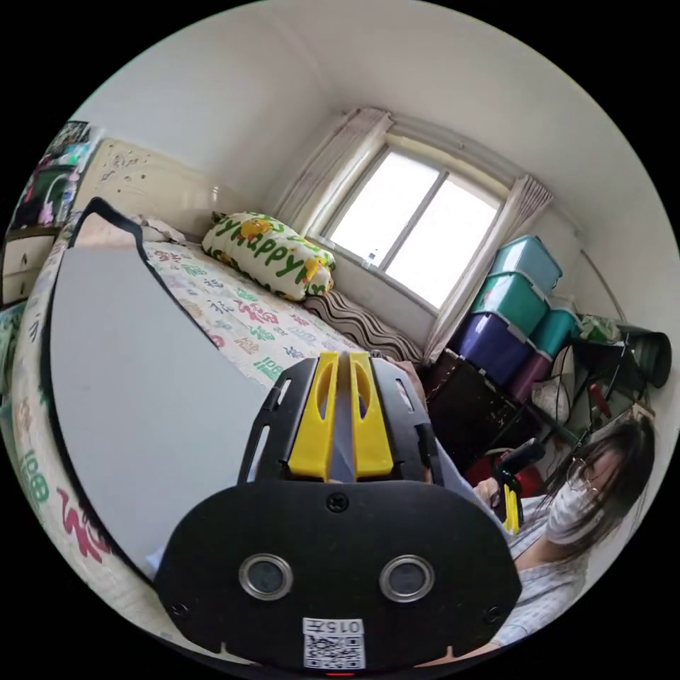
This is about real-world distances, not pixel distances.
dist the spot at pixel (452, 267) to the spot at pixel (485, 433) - 158 cm.
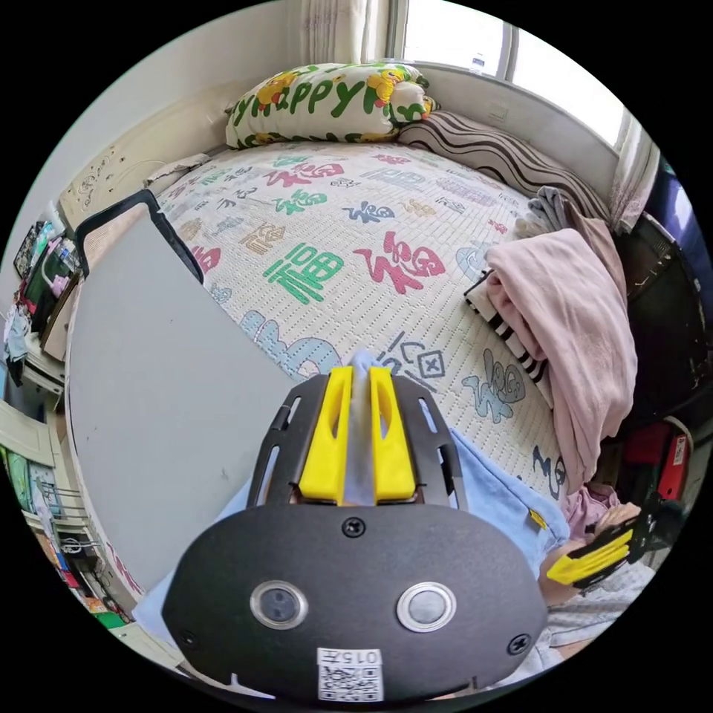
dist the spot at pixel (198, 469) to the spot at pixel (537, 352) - 44 cm.
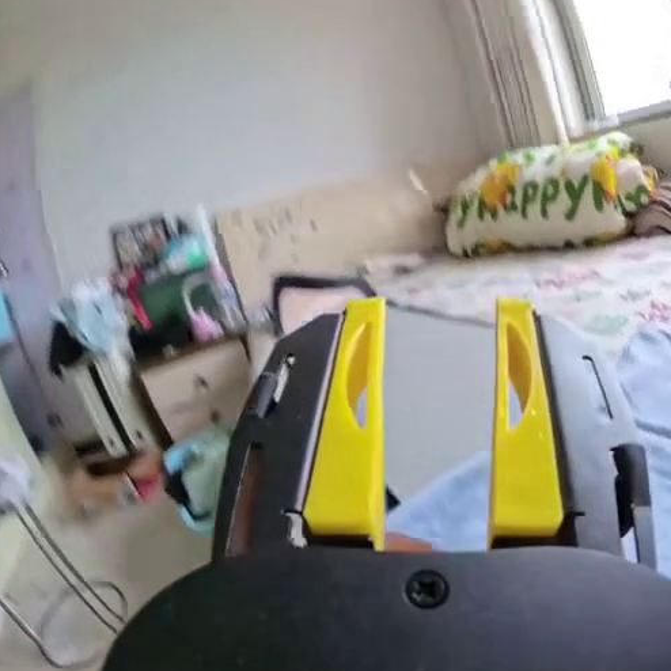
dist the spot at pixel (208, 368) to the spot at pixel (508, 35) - 267 cm.
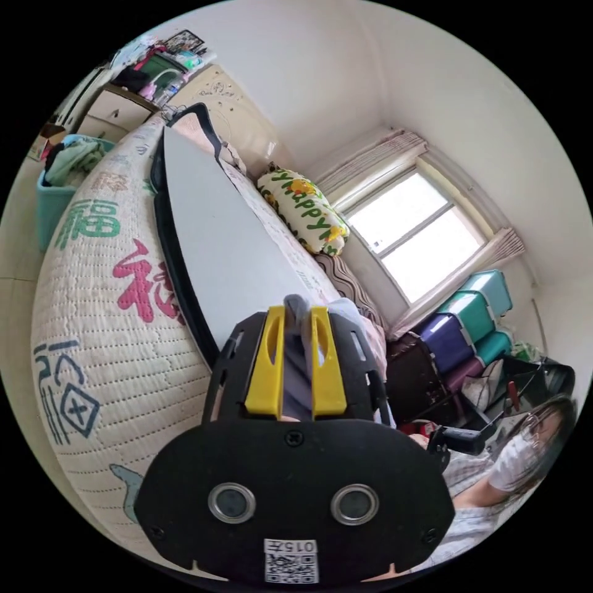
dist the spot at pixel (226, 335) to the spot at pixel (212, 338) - 2 cm.
